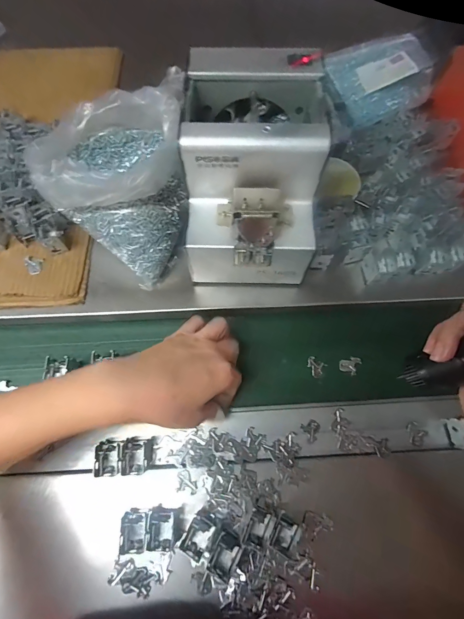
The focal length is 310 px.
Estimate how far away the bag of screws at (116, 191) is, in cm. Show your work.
Edges: (147, 87), (147, 289)
True span: about 22.3 cm
Apparent span = 289 - 87 = 202 px
Depth = focal length * true span / apparent span = 310 * 22.3 / 202 = 34.2 cm
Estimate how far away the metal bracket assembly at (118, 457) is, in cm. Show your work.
Edges: (94, 457), (150, 454)
True span: about 5.6 cm
Apparent span = sqrt((150 - 94)^2 + (457 - 454)^2) = 56 px
Depth = focal length * true span / apparent span = 310 * 5.6 / 56 = 31.0 cm
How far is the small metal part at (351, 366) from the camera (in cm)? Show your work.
Edges: (338, 363), (361, 363)
True span: about 2.7 cm
Apparent span = 361 - 338 = 23 px
Depth = focal length * true span / apparent span = 310 * 2.7 / 23 = 36.4 cm
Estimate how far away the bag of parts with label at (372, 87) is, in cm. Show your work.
Edges: (330, 96), (433, 65)
True span: about 15.3 cm
Apparent span = sqrt((433 - 330)^2 + (96 - 65)^2) = 108 px
Depth = focal length * true span / apparent span = 310 * 15.3 / 108 = 43.9 cm
